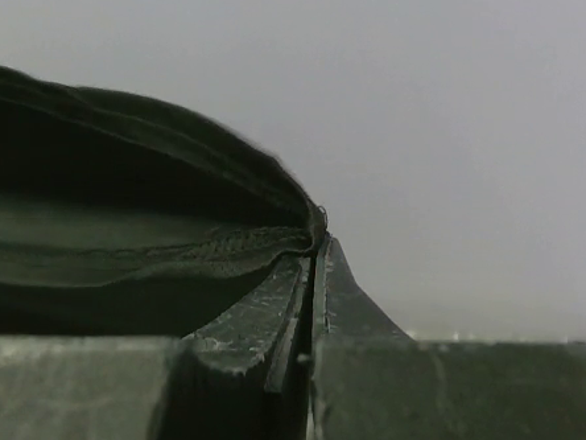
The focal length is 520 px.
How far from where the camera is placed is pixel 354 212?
2.190ft

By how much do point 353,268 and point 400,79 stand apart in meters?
0.301

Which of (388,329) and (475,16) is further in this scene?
(475,16)

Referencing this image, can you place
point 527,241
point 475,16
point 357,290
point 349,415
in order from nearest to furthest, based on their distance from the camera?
point 349,415 < point 357,290 < point 475,16 < point 527,241

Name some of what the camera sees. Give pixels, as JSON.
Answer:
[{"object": "black t-shirt", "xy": [87, 226]}]

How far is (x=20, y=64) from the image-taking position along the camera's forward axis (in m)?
0.602

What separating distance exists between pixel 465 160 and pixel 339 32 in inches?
8.20

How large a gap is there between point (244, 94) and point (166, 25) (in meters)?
0.107

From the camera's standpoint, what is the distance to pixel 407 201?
2.100 feet

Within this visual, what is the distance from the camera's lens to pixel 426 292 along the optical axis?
0.746 metres

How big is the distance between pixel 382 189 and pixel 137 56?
12.56 inches

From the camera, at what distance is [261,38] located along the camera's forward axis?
52.7cm

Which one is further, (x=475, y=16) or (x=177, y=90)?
(x=177, y=90)

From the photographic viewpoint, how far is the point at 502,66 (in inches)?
19.64

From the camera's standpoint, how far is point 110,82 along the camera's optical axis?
1.963 feet

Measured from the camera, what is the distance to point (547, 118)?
0.528 m

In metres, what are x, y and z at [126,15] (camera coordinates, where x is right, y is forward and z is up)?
(-0.172, 0.536, 0.212)

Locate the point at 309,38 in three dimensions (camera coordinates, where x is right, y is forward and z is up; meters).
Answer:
(0.017, 0.517, 0.184)
